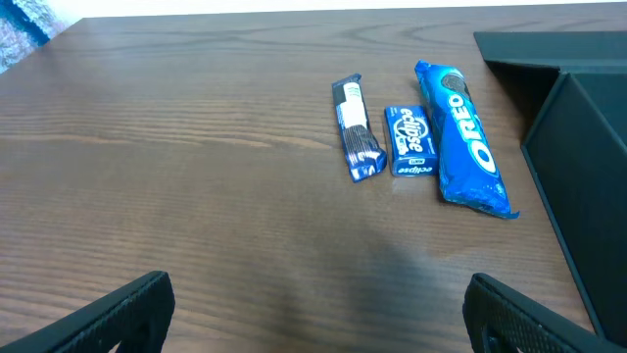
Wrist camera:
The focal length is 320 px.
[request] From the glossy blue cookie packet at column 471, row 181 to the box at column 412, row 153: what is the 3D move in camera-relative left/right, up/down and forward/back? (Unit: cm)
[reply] 3.2 cm left, 2.4 cm up, 3.9 cm forward
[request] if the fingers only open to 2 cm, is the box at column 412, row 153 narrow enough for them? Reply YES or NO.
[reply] NO
